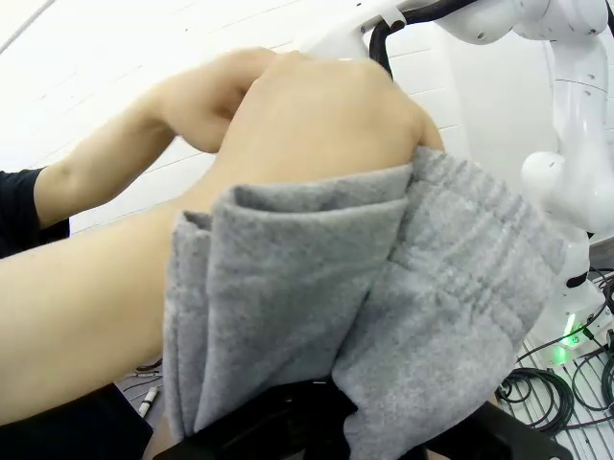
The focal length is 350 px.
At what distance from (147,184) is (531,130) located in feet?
6.775

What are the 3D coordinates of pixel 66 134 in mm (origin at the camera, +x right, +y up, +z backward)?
(-1436, 598, -1668)

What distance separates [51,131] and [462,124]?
2339 millimetres

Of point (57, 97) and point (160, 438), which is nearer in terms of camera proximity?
point (160, 438)

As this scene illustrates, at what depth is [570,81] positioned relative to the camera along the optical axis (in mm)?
411

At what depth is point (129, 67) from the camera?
151.2cm

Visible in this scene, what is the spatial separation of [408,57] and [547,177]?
115.4 centimetres

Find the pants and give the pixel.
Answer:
[384, 316]

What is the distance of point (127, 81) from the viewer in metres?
1.543

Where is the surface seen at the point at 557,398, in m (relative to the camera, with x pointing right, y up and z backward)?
(0.479, -0.312, -0.481)

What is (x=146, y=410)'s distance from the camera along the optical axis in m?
1.672

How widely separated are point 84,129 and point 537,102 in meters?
2.468

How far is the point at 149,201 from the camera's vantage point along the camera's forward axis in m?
1.796

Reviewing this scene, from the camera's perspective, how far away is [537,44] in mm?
1262

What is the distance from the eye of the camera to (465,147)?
1.547 metres

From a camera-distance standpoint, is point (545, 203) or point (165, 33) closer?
point (545, 203)

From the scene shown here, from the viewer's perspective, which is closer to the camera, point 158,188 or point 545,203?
point 545,203

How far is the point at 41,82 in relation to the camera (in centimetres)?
152.5
